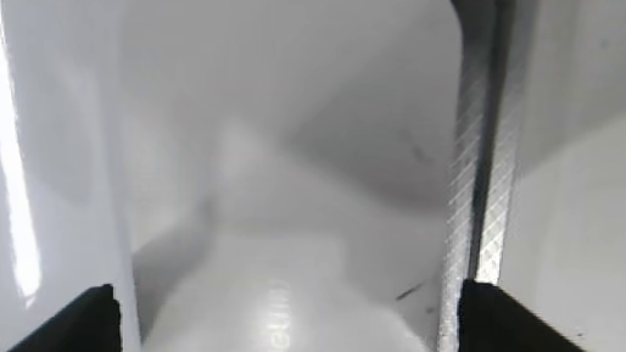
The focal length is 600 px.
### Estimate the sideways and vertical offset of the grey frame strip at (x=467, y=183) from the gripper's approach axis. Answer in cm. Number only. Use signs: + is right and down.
(+4.1, -2.0)

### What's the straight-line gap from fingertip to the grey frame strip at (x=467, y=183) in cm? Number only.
5.1

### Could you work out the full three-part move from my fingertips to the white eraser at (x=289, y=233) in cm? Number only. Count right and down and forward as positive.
(+0.1, -2.1, -0.2)

